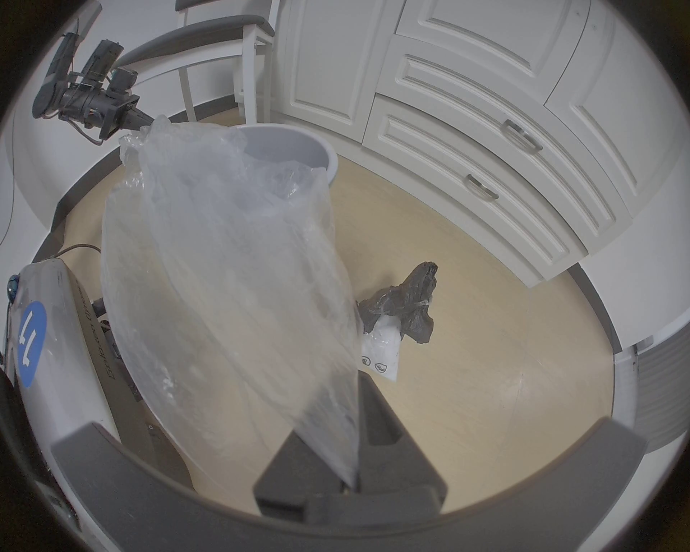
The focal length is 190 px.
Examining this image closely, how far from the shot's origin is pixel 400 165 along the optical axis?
0.537 m

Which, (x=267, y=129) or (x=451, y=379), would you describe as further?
(x=451, y=379)

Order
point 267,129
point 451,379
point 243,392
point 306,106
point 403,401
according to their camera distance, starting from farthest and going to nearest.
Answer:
point 306,106, point 451,379, point 403,401, point 267,129, point 243,392

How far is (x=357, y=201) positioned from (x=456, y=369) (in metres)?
0.498

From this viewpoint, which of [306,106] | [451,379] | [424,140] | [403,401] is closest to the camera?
[403,401]

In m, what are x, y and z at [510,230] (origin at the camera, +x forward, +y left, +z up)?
(0.442, -0.503, 0.139)

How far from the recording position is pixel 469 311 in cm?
41.7

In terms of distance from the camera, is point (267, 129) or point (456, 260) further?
point (456, 260)

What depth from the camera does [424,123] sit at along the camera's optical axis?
397 millimetres

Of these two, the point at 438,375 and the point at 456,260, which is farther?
the point at 456,260

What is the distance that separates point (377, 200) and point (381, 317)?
405mm

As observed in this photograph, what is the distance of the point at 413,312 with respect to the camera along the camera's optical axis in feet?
0.735

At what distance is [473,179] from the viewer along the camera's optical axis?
16.47 inches

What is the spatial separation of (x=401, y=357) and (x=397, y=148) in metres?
0.577

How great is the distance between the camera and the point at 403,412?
284 millimetres

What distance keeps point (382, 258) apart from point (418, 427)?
365 mm

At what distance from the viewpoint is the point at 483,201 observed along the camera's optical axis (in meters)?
0.447

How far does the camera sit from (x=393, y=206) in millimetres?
543

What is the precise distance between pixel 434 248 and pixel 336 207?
0.970ft

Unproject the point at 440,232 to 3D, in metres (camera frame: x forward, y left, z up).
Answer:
(0.533, -0.297, 0.137)

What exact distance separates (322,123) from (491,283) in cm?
79.4

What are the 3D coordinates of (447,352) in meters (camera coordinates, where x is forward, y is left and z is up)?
(0.355, -0.223, -0.163)

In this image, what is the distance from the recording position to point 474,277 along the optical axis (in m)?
0.475
